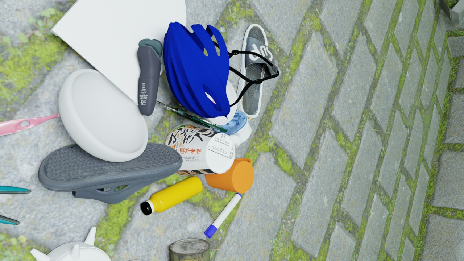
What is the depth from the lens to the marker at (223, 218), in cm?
86.6
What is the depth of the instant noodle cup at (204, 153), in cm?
74.1
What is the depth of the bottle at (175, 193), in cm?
73.3
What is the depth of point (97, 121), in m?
0.551
